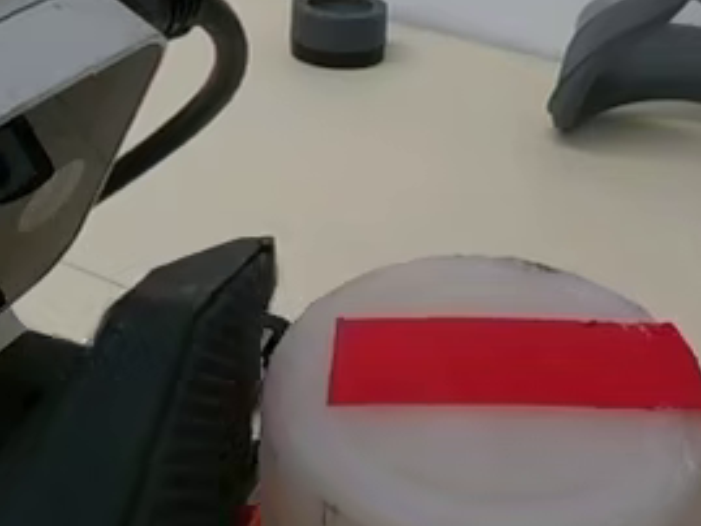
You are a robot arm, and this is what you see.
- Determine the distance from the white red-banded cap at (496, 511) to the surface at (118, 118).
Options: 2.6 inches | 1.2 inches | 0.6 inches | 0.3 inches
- 2.6 inches
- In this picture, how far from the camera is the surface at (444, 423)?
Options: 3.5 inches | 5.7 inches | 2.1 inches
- 3.5 inches
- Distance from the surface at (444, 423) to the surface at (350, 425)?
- 0.3 inches.
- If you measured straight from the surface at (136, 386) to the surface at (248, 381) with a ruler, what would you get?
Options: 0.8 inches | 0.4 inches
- 0.8 inches
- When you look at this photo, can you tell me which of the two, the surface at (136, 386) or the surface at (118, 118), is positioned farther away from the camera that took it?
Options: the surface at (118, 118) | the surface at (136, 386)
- the surface at (118, 118)
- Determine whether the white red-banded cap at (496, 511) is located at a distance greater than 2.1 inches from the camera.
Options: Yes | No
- Yes
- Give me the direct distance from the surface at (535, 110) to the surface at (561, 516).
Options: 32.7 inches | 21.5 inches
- 21.5 inches
